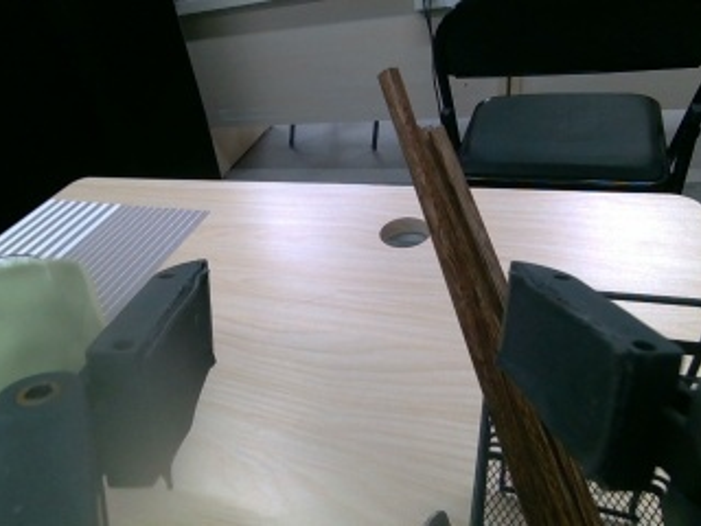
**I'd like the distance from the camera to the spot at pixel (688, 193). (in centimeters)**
The camera is 150.9 cm from the spot at pixel (688, 193).

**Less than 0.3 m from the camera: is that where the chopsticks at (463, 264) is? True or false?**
True.

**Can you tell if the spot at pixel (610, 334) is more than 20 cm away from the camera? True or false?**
False.

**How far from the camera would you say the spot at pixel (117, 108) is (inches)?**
It's about 61.2 in away.

